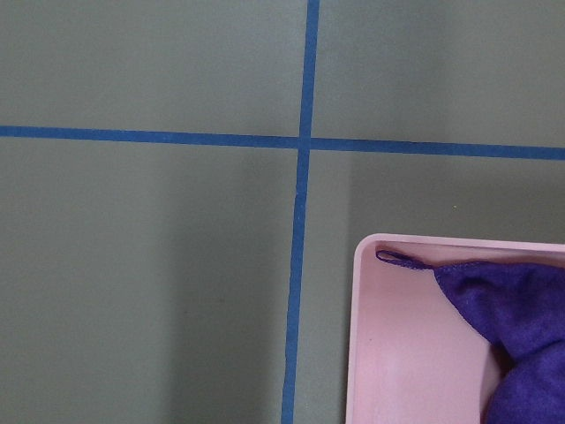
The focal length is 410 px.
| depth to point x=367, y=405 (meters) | 0.335 |
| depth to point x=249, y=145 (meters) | 0.354 |
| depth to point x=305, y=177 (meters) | 0.348 |
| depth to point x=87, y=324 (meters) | 0.363 |
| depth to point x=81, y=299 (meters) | 0.365 |
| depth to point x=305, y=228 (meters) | 0.347 |
